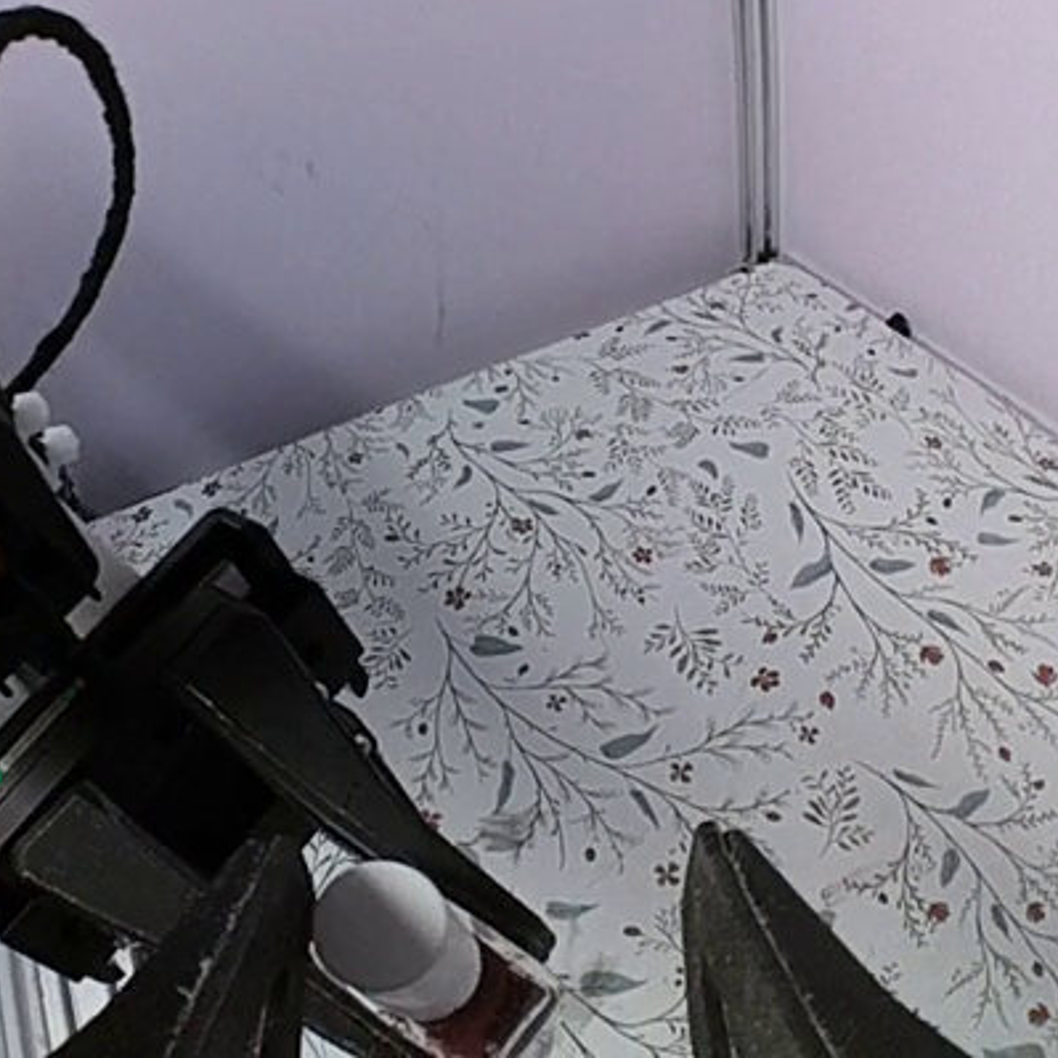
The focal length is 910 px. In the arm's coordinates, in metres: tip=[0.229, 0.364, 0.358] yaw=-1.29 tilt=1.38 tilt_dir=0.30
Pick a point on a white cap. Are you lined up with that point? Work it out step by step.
White cap: pixel (388, 937)
Where the gripper would land if it went straight down: (524, 966)
Offset right in the picture ≈ -0.011 m
Offset up in the picture ≈ -0.007 m (as if seen from straight overhead; perspective puts the point's pixel above the landing spot)
Picture right, in the arm's axes = (cos(yaw), sin(yaw)) = (cos(-1.29), sin(-1.29)) = (0.277, -0.961)
Picture up, in the arm's axes = (-sin(yaw), cos(yaw)) = (0.961, 0.277)
Move = offset right × picture right + offset up × picture up = -0.011 × (0.277, -0.961) + (-0.007) × (0.961, 0.277) = (-0.010, 0.009) m
New position = tip + move = (0.229, 0.364) + (-0.010, 0.009) = (0.219, 0.373) m
Distance to move = √((-0.010)² + 0.009²) = 0.013 m
Lined up (within 0.02 m)? 0.013 < 0.02, so yes
